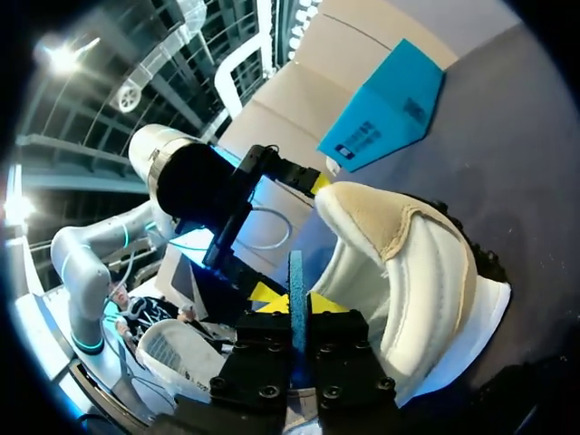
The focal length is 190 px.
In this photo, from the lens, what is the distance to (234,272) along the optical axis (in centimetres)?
16.5

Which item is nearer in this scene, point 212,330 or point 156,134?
point 156,134

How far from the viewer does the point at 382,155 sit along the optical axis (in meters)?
0.405

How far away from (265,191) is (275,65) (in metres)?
5.539

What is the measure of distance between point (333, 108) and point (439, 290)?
2264 millimetres

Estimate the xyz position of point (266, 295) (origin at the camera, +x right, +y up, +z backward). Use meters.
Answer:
(-0.031, -0.062, -0.152)

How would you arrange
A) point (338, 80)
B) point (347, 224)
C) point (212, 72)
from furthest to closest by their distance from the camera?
point (212, 72), point (338, 80), point (347, 224)

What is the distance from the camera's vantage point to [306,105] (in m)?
1.844

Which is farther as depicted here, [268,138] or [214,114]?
[214,114]

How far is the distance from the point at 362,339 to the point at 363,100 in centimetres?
35.1

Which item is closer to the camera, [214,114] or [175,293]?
[175,293]

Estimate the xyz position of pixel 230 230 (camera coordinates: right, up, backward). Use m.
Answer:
(-0.072, -0.008, -0.180)

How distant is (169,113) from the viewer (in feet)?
11.996

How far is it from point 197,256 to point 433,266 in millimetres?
1904

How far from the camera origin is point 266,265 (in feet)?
6.656

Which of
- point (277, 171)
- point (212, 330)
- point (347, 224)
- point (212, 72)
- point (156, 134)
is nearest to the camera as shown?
point (347, 224)

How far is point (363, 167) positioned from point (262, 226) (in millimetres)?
1524

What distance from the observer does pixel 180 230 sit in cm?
19.7

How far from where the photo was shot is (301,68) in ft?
5.769

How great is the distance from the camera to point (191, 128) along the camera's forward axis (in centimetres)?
476.6

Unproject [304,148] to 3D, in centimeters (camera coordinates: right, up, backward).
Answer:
(2.2, 79.3, -191.9)

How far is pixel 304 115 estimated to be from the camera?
186.0cm

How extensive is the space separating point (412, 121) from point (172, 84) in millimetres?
5421
